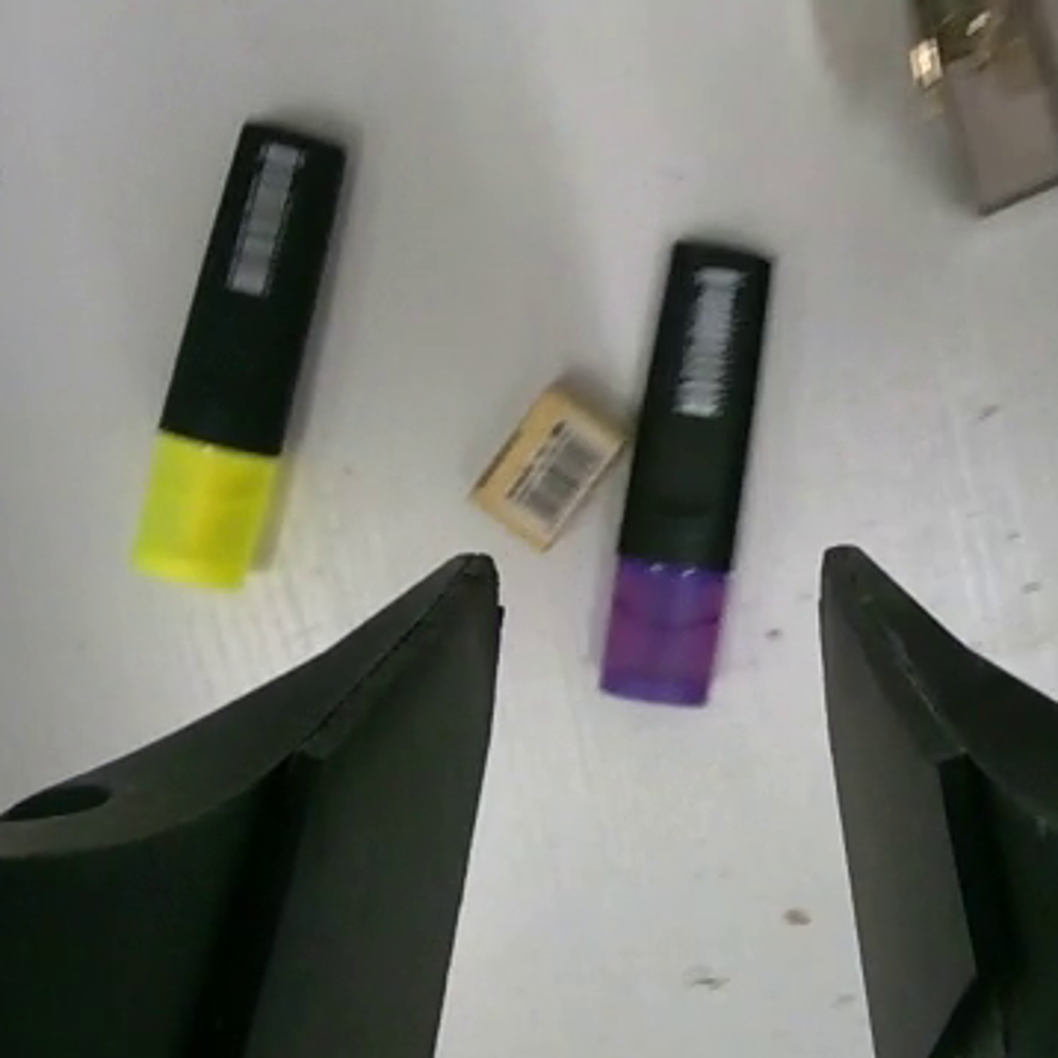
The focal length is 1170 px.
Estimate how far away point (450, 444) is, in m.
0.274
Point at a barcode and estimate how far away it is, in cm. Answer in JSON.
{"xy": [252, 270], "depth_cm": 25.7}
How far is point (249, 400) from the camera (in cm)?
25.8
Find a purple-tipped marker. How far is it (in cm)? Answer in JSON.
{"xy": [704, 370], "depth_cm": 26.1}
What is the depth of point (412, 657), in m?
0.106
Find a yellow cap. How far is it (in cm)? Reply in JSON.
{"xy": [211, 492], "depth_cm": 25.9}
